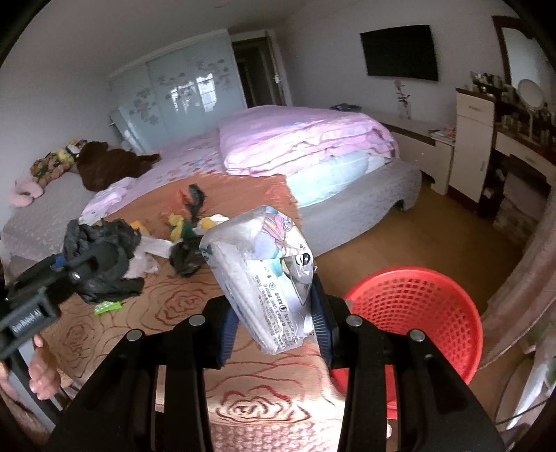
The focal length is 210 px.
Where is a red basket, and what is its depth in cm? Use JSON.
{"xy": [400, 300], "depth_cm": 28.8}
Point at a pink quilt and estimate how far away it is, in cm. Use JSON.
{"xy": [267, 140], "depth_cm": 84.0}
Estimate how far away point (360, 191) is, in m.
0.955
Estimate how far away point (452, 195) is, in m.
1.141
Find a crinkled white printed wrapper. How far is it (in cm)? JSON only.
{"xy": [257, 255], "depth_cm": 9.0}
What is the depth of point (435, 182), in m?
1.239
